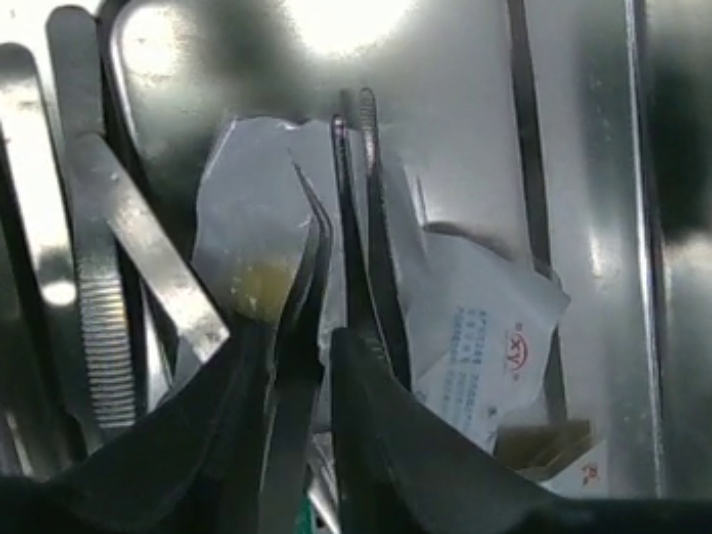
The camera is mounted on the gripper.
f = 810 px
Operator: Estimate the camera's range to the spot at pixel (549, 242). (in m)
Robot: 0.197m.
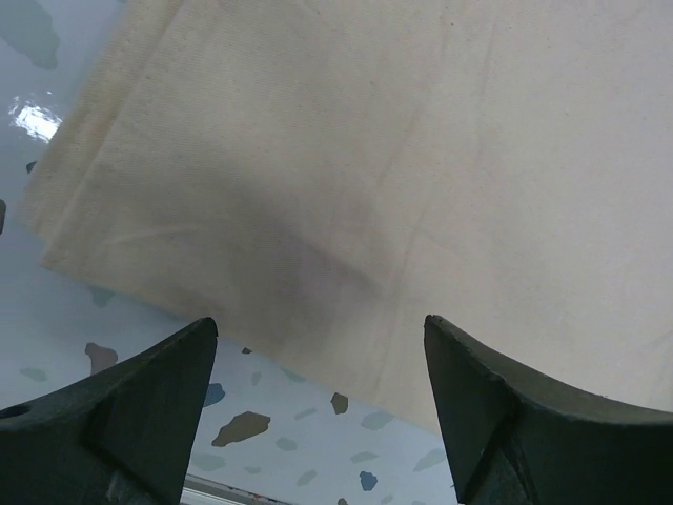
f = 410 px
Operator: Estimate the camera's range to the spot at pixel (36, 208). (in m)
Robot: 0.129m.
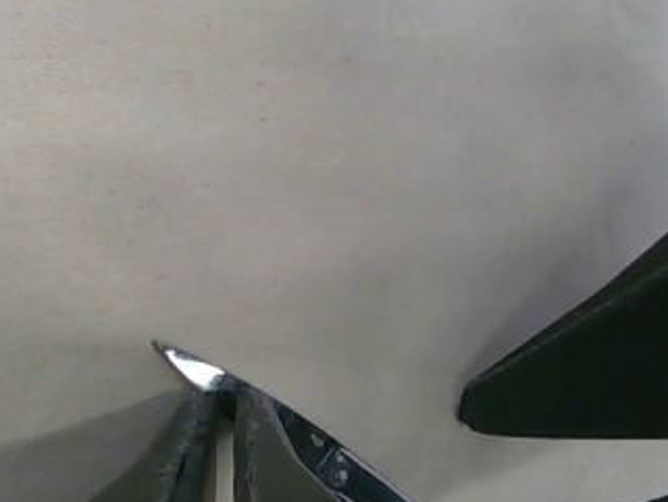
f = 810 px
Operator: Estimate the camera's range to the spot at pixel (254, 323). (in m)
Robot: 0.154m.
